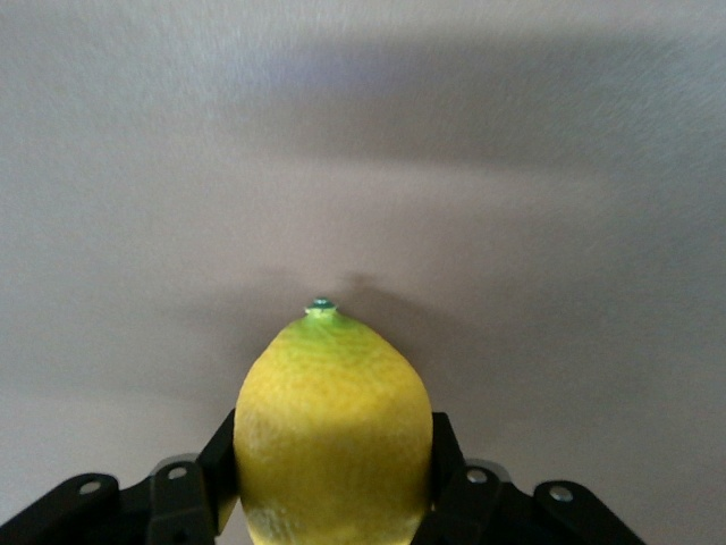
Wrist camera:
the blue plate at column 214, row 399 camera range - not found
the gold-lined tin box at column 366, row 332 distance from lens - no gold-lined tin box visible
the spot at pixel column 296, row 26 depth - 11.9 centimetres
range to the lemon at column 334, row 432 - 11.6 centimetres
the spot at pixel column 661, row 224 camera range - 13.5 centimetres
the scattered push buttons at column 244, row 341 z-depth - can't see any scattered push buttons
